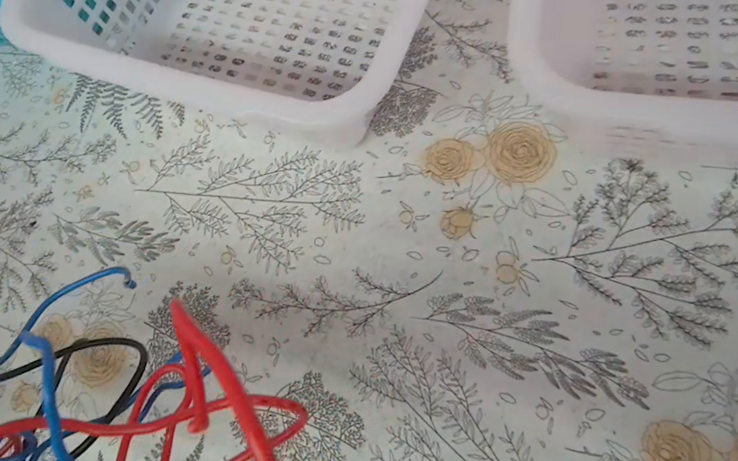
How far back from the lens is the surface at <572, 113>? Measure in cm. 24.3 centimetres
Estimate depth: the surface at <714, 338>. Measure in cm. 30.7 centimetres
I'm wondering how far the surface at <21, 387> is from the surface at <170, 348>. Measure in cm. 10.8 centimetres
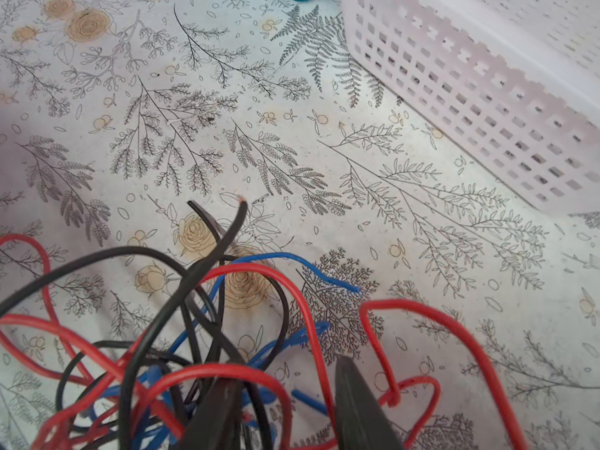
How far back from the lens is the surface at <28, 114>? Measure in cm. 22.8 centimetres
Estimate depth: the surface at <557, 160>. Measure in cm. 16.4 centimetres
I'm wondering how far the surface at <445, 162> is from the surface at <237, 57>. Measure in cm. 18.6 centimetres
